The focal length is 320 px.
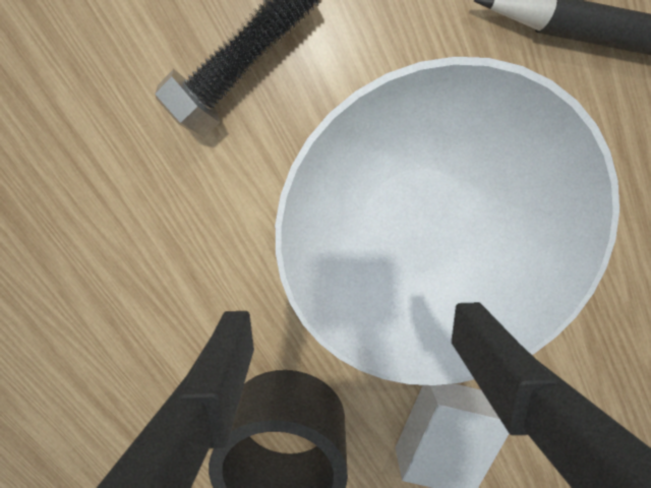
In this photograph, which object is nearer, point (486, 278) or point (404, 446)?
point (486, 278)

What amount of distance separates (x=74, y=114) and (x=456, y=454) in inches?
13.56

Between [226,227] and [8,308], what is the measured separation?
0.592 feet

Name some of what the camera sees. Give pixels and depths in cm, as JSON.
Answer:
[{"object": "box", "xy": [450, 437], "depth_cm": 22.6}, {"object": "marker", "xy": [581, 21], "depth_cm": 16.2}, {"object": "bolt", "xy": [228, 65], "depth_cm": 16.5}, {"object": "bowl", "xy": [446, 216], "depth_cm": 20.5}]

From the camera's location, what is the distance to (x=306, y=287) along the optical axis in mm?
182

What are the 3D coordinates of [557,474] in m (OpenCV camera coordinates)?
(0.200, 0.198, 0.272)

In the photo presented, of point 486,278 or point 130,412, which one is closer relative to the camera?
point 486,278

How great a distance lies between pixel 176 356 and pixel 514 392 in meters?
0.240

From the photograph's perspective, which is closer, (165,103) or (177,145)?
(165,103)

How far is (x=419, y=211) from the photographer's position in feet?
0.671

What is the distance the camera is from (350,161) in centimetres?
18.3

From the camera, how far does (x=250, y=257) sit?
22.0cm

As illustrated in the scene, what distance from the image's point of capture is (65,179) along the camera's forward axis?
20.7 cm

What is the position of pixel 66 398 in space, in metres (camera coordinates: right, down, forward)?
(-0.212, 0.126, 0.259)

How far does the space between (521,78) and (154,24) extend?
19.5 cm

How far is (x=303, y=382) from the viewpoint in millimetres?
237

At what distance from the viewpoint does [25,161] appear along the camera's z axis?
0.204m

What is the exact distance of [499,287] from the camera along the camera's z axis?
7.89 inches
